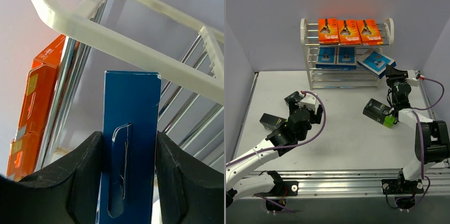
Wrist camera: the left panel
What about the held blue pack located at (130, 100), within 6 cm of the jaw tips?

yes

